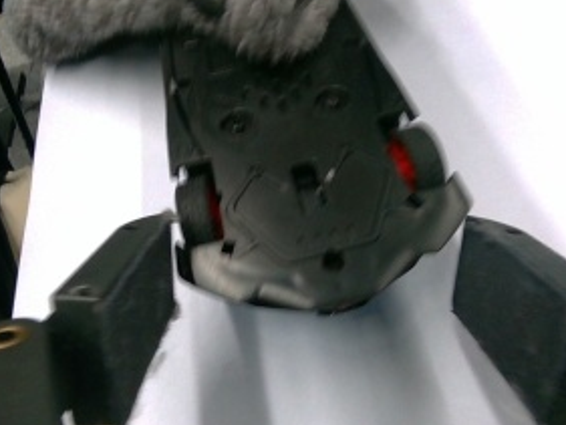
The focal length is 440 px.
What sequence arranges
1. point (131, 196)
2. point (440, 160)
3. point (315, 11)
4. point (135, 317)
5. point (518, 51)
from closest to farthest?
point (135, 317)
point (440, 160)
point (315, 11)
point (131, 196)
point (518, 51)

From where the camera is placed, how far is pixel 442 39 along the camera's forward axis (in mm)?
184

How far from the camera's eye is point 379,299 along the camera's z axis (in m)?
0.125

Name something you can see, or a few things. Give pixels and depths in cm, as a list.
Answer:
- upturned toy car [303, 196]: 9.0 cm

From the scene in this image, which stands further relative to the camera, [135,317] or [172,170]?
[172,170]

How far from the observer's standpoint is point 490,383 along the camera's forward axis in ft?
0.364

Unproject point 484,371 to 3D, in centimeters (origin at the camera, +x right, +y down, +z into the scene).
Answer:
(5.1, 4.0, 11.3)

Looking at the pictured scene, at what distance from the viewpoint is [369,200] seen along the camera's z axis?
88 millimetres

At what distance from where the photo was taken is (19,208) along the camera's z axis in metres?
0.270

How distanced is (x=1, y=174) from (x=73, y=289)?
307mm

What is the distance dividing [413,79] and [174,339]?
13.0 centimetres

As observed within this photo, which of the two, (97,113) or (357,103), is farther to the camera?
(97,113)

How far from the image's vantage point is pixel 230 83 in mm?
111

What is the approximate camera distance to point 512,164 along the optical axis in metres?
0.146

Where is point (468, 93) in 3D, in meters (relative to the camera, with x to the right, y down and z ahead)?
(0.069, -0.045, 0.165)

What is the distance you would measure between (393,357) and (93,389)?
0.078 meters

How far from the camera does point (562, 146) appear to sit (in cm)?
14.8

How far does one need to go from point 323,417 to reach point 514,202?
0.287 ft
